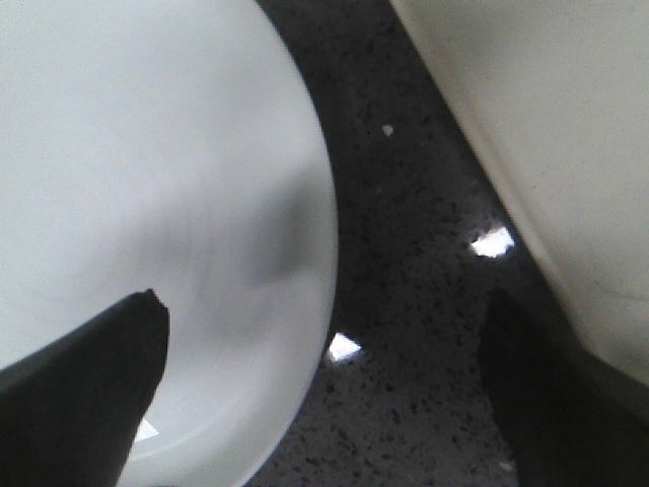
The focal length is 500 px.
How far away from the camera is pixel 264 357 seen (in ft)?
0.47

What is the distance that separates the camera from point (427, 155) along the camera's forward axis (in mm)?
133

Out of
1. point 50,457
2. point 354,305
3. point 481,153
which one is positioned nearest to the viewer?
point 50,457

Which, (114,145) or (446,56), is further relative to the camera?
(114,145)

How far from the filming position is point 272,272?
0.14 m

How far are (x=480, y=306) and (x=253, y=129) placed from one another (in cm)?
7.9

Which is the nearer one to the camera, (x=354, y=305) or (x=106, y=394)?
(x=106, y=394)

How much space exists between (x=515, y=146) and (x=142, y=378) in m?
0.10

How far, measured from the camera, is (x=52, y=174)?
155mm

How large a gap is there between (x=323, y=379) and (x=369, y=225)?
0.05m

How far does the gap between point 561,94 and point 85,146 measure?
134 mm

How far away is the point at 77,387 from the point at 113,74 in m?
0.10

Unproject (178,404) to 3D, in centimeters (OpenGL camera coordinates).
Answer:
(-4.5, -5.6, -15.3)

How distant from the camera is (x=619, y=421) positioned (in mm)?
72

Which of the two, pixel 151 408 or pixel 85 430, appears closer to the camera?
pixel 85 430

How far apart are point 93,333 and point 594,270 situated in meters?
0.12

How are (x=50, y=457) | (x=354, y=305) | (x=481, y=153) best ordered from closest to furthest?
(x=50, y=457), (x=481, y=153), (x=354, y=305)

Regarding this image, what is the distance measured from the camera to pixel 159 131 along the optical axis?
147 millimetres

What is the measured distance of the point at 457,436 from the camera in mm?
137

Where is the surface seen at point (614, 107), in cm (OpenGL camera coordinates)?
(6.9, 2.7, -12.1)

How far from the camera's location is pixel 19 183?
15.8 cm

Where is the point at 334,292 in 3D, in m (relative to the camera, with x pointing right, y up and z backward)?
(0.002, -0.020, -0.139)

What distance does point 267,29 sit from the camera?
0.13 m
